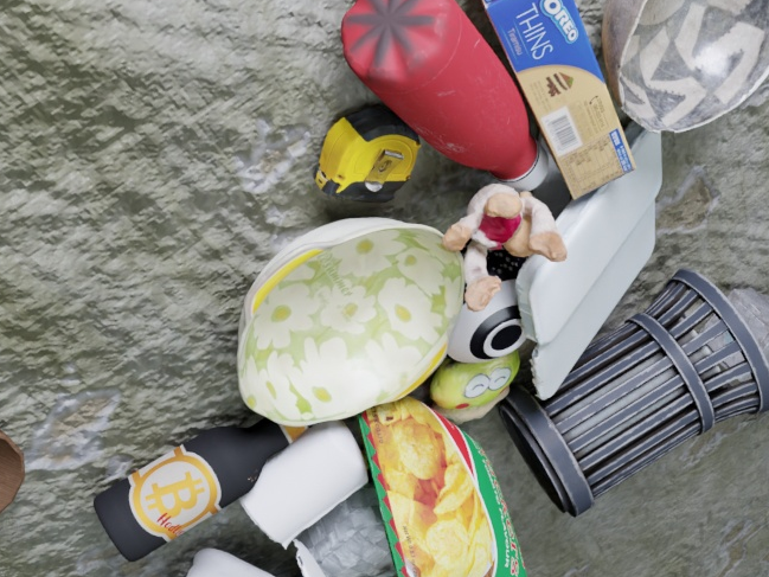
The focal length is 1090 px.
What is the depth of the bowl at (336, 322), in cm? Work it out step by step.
Endpoints: (241, 313), (459, 313)
Physical size: about 16.2 cm
Size in the image = 459 - 241 = 218 px
Depth = focal length * physical size / size in the image = 1090 * 16.2 / 218 = 81.0 cm
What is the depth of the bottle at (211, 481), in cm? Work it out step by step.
Endpoints: (110, 540), (301, 427)
Physical size: about 17.4 cm
Size in the image = sqrt((301 - 110)^2 + (540 - 427)^2) = 222 px
Depth = focal length * physical size / size in the image = 1090 * 17.4 / 222 = 85.4 cm
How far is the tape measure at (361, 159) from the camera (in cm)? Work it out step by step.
Endpoints: (320, 152), (418, 152)
Physical size: about 6.7 cm
Size in the image = 418 - 320 = 98 px
Depth = focal length * physical size / size in the image = 1090 * 6.7 / 98 = 74.5 cm
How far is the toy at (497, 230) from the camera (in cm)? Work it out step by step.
Endpoints: (463, 296), (562, 237)
Physical size: about 8.4 cm
Size in the image = sqrt((562 - 463)^2 + (296 - 237)^2) = 115 px
Depth = focal length * physical size / size in the image = 1090 * 8.4 / 115 = 79.6 cm
